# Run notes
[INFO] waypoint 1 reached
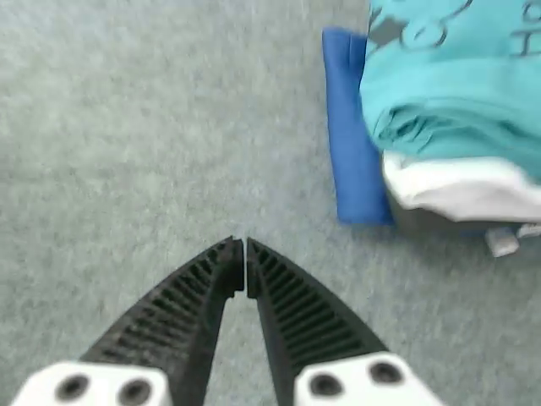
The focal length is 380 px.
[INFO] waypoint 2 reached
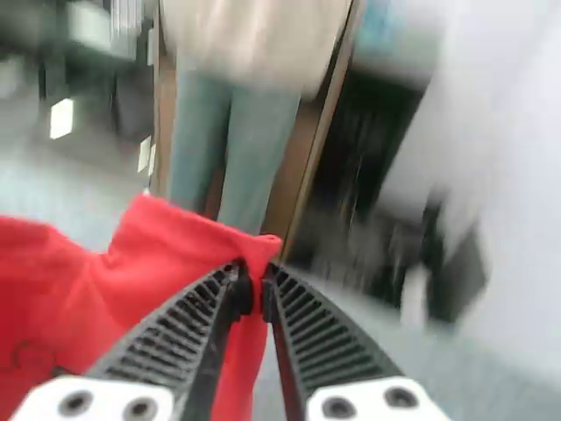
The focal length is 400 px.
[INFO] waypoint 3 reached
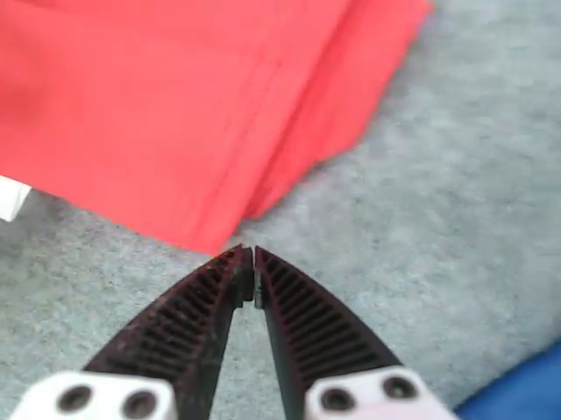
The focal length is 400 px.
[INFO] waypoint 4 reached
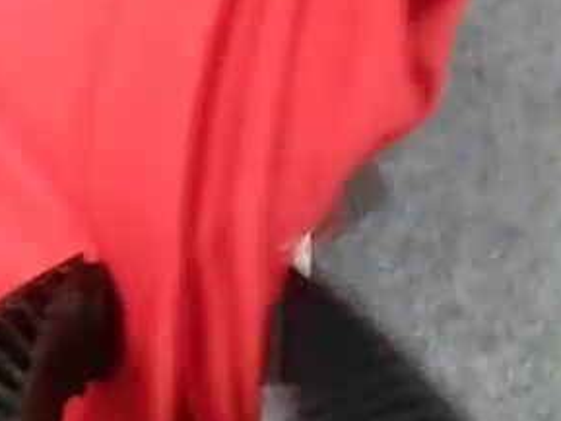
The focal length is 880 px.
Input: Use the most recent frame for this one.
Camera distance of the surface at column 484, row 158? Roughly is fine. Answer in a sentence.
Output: The range from the camera to the surface at column 484, row 158 is 24 cm.
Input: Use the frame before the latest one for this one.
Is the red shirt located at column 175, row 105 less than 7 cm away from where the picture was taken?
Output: No
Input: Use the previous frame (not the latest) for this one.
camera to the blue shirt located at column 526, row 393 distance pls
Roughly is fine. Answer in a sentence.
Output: In camera coordinates, the blue shirt located at column 526, row 393 has a depth of 19 cm.
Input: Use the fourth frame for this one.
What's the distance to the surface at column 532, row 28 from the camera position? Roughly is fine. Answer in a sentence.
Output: The surface at column 532, row 28 lies at roughly 23 cm from the camera.
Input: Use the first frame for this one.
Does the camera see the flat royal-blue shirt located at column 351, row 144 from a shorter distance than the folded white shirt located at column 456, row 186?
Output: No
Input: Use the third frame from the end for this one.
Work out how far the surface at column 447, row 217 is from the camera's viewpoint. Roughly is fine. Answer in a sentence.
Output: The depth of the surface at column 447, row 217 is 148 cm.
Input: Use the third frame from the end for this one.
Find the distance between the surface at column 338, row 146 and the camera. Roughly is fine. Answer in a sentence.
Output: The surface at column 338, row 146 appears at a camera distance of 175 cm.
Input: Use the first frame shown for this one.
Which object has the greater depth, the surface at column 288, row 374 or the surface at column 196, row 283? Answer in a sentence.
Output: Of the surface at column 288, row 374 and the surface at column 196, row 283, the more remote from the camera is the surface at column 196, row 283.
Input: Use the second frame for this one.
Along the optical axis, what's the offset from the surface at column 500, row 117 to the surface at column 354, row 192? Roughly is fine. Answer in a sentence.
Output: The depth gap between the surface at column 500, row 117 and the farther surface at column 354, row 192 is 52 cm.
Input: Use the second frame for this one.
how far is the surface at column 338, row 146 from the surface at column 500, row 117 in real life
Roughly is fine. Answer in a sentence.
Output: distance from the surface at column 500, row 117 to the surface at column 338, row 146 is roughly 63 cm
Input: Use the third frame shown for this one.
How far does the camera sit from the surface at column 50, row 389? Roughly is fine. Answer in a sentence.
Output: The surface at column 50, row 389 lies at roughly 7 cm from the camera.
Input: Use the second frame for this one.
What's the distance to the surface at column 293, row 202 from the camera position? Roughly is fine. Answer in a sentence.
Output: The z-distance from the camera to the surface at column 293, row 202 is 134 cm.
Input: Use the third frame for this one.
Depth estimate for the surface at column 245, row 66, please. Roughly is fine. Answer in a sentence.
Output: The photo places the surface at column 245, row 66 at a depth of 14 cm.
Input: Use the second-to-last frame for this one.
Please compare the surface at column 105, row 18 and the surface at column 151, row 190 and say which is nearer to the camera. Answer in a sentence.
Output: Between the surface at column 105, row 18 and the surface at column 151, row 190, the lens is nearest to the surface at column 105, row 18.
